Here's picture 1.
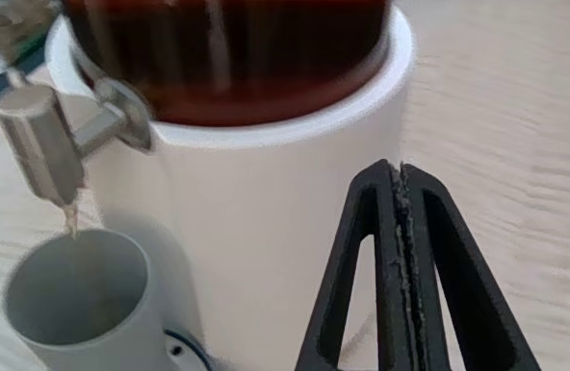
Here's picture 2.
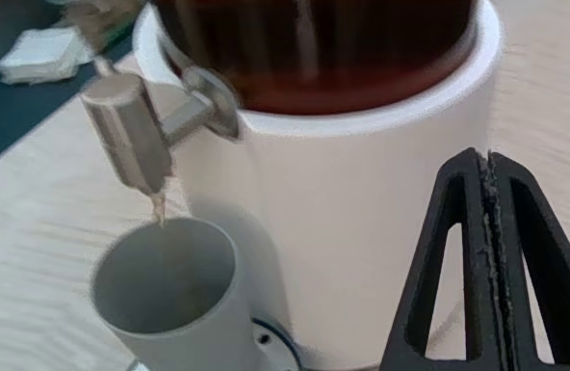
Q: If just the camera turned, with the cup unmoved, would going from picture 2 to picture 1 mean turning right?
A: yes
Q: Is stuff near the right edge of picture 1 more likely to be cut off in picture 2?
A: yes
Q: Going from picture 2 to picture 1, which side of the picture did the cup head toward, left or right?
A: left
